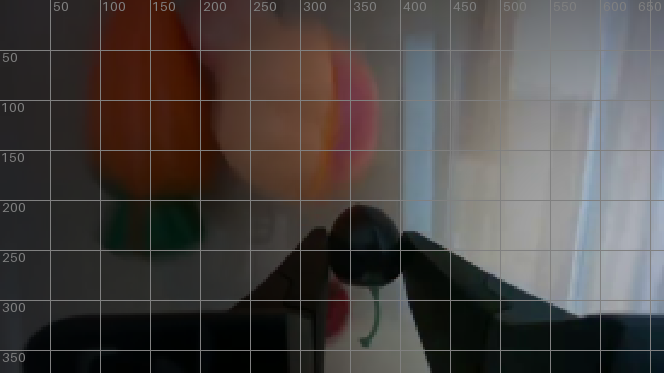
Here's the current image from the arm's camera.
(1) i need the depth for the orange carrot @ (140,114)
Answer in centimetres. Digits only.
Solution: 9.9
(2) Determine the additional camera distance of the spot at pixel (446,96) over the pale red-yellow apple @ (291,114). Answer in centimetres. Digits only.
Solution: 4.3
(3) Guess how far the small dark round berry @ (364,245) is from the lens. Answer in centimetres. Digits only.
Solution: 9.3
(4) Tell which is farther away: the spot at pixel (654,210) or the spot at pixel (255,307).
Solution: spot at pixel (654,210)
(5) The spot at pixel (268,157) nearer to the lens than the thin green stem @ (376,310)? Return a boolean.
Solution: True
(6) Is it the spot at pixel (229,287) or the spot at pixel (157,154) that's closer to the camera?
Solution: spot at pixel (157,154)
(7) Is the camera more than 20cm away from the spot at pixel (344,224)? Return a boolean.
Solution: False
